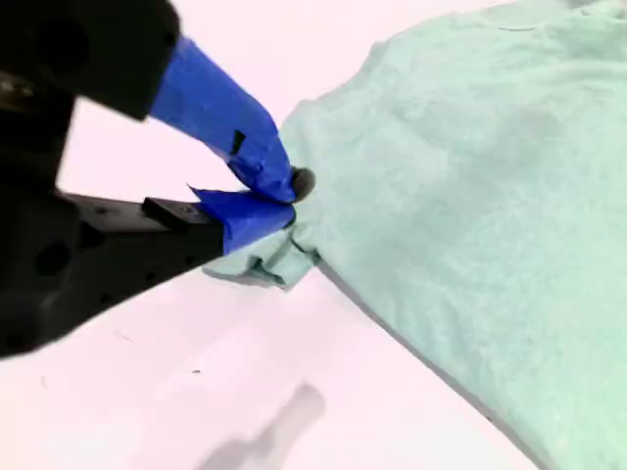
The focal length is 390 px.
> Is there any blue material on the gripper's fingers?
Yes, there is blue material on the gripper's fingers.
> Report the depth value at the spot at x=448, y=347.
Roughly 13.8 centimetres.
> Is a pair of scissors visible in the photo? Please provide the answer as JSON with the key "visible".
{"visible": false}
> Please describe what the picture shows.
A dark gripper with blue-covered fingertips is positioned at the edge of a pale green garment lying on a white surface.
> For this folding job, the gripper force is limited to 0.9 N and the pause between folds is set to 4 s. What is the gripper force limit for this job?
The gripper force limit is 0.9 N.
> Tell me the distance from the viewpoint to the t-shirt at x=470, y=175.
Roughly 16.1 centimetres.
